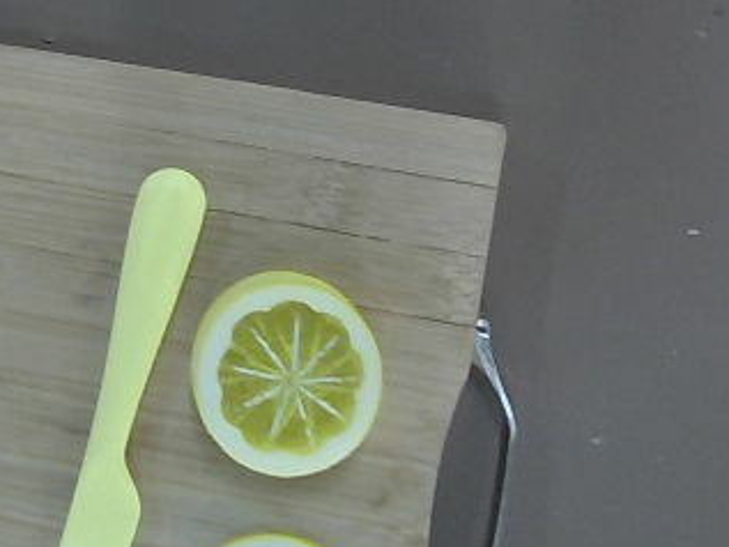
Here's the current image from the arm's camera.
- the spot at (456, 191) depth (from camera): 33.8cm
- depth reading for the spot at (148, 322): 34.0cm
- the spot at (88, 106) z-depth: 34.1cm
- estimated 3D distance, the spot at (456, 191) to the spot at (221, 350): 8.9cm
